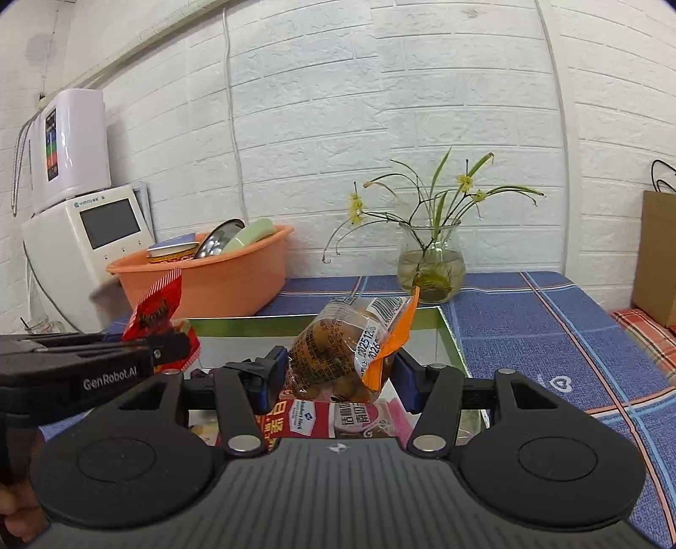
In camera coordinates, the spot at (265,261) has a depth of 49 centimetres.
From the camera's viewpoint, the farther of the spot at (130,119) and the spot at (478,102) is the spot at (130,119).
From the viewpoint of this photo, the spot at (297,289) is 60 centimetres away.
From the viewpoint of this photo, the spot at (128,158) is 68 centimetres away.
As far as I can tell, the spot at (559,51) is 37 centimetres from the camera.
The real-world distance between the spot at (297,289) and the spot at (265,261) is approximately 13 centimetres.
